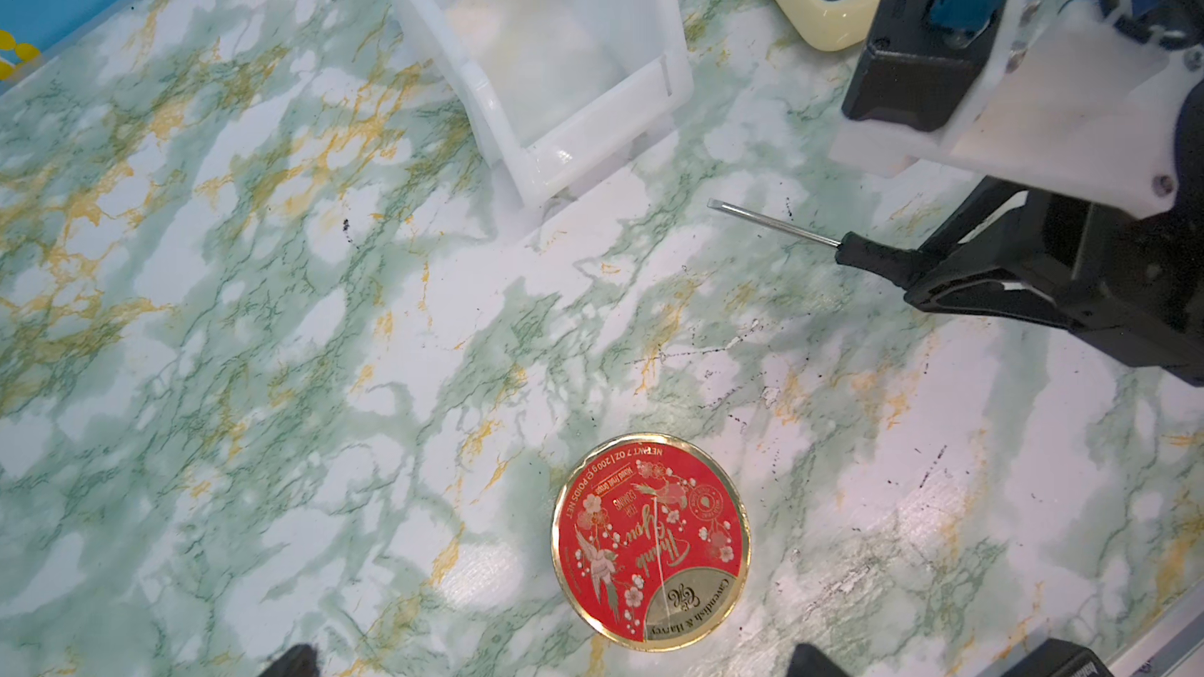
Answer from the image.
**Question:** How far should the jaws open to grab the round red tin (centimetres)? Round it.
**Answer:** About 10 cm

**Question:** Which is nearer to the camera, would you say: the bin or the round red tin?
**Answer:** The round red tin

